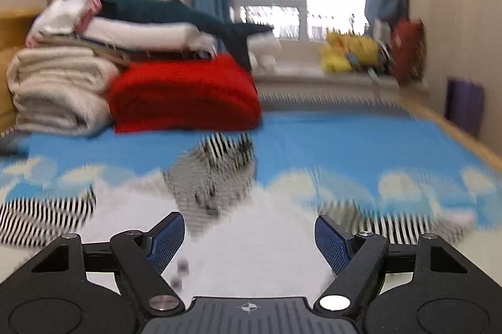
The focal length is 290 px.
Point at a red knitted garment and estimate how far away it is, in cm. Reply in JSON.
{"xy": [191, 94], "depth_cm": 100.3}
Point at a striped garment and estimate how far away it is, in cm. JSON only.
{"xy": [19, 222], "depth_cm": 52.1}
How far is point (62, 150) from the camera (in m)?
0.92
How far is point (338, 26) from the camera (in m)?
2.17
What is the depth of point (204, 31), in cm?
114.1
